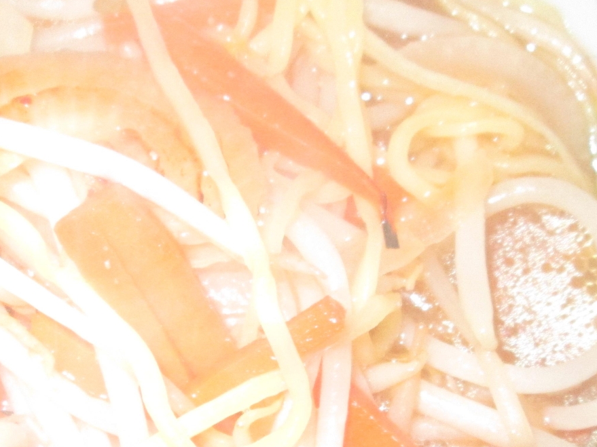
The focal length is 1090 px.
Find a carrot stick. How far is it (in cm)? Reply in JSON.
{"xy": [263, 109], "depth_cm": 16.0}
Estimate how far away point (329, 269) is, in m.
0.159
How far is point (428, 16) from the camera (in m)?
0.174
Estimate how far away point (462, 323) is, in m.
0.168
